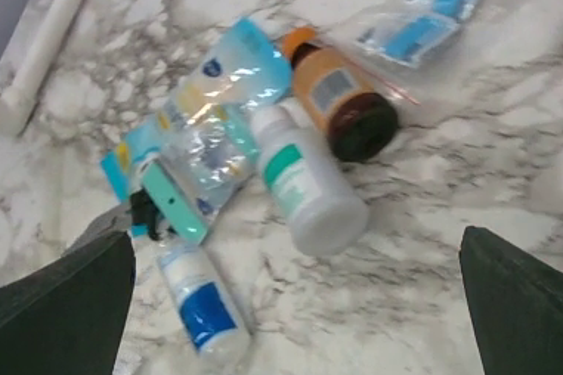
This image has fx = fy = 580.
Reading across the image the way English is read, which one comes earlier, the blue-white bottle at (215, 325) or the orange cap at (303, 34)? the blue-white bottle
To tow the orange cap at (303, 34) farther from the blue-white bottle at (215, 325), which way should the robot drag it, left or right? right
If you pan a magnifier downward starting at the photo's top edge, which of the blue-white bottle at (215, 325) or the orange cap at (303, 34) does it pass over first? the orange cap
